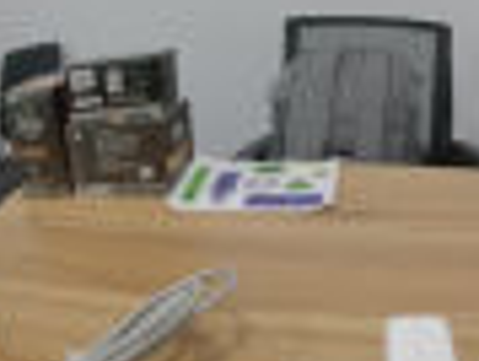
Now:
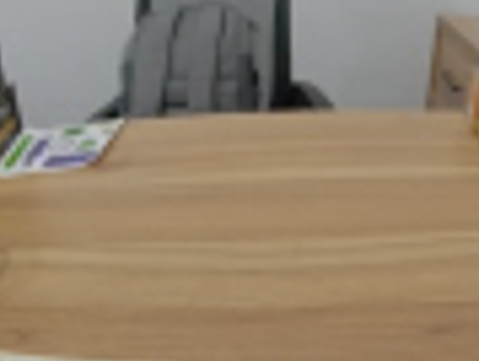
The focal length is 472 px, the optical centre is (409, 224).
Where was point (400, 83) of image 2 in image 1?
out of view
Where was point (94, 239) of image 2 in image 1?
[380, 302]
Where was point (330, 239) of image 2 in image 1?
out of view
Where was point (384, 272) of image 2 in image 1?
out of view
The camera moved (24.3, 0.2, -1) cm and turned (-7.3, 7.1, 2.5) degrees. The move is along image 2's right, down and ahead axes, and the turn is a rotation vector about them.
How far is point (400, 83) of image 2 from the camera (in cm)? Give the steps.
Match in image 1: out of view, so can't triangulate
Depth by eye ≈ 180.5 cm
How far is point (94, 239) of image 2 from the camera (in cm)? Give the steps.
Match in image 1: (380, 302)
Lens distortion: too large to triangulate
Depth by eye ≈ 39.0 cm
